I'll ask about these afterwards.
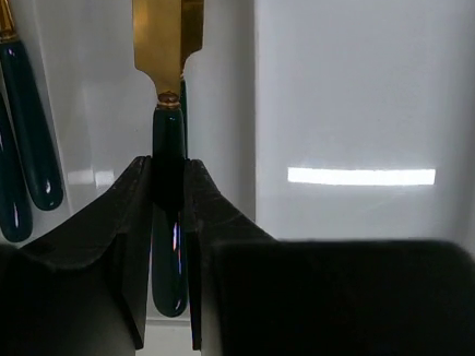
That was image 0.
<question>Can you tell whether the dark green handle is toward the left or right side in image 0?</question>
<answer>left</answer>
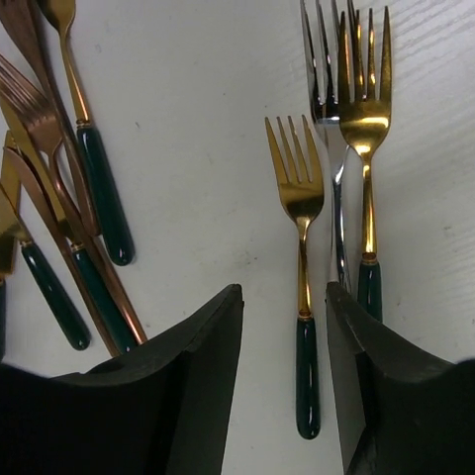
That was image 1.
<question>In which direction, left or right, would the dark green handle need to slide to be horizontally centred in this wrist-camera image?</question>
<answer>right</answer>
